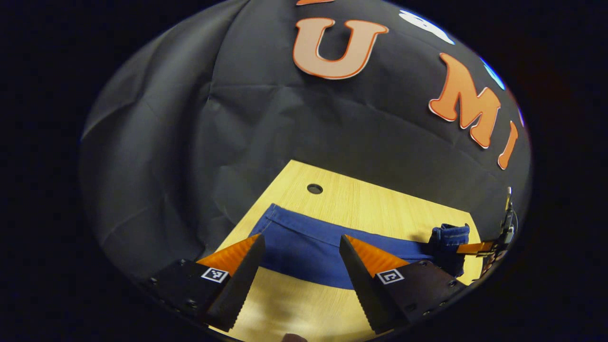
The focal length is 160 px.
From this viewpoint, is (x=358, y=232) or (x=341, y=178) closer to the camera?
(x=358, y=232)

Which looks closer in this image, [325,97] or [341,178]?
[325,97]

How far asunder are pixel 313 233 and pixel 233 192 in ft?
1.476

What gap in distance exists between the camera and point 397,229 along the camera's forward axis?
1.205ft

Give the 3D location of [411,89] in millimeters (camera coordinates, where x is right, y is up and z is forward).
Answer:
(311, 278, 293)

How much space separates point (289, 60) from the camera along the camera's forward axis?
33.2 centimetres

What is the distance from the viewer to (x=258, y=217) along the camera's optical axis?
33.8 cm

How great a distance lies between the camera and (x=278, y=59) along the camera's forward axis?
13.01 inches

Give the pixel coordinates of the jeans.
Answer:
(304, 242)

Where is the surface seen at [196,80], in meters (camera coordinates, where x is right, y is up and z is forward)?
(-0.365, 0.360, 0.320)

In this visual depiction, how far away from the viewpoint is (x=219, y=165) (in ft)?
1.847

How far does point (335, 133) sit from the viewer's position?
0.482m

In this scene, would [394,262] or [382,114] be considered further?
[382,114]

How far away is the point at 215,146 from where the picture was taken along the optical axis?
519 millimetres

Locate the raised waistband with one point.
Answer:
[449, 233]

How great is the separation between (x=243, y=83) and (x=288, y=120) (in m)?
0.221

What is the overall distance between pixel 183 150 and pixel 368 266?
0.640 m

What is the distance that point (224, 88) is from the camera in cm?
40.1

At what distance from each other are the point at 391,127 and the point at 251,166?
54.3 centimetres
